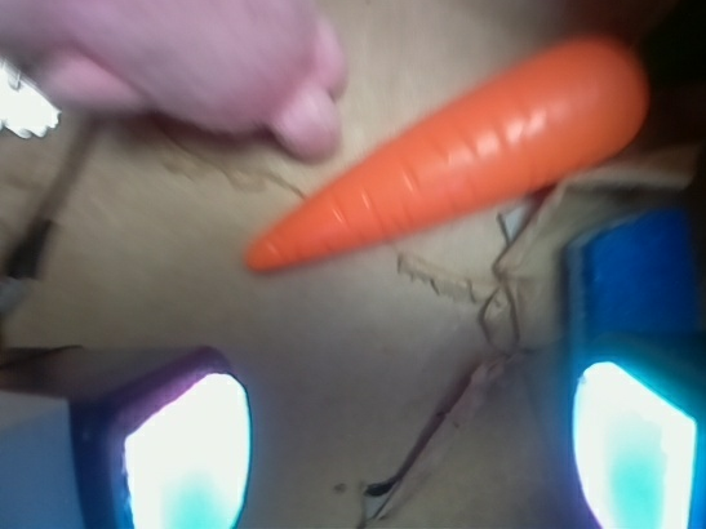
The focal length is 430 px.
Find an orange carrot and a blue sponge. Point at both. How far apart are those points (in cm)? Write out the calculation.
Orange carrot: at (465, 168), depth: about 8.8 cm
Blue sponge: at (635, 272), depth: about 10.0 cm
Difference in the image plane: about 4.9 cm
Depth difference = 10.0 - 8.8 = 1.2 cm
Straight-line distance = sqrt(difference in the image plane^2 + depth difference^2) = sqrt(4.9^2 + 1.2^2) = 5.0 cm
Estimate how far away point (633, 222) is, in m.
0.101
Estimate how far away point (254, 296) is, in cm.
10.2
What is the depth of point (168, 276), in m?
0.097
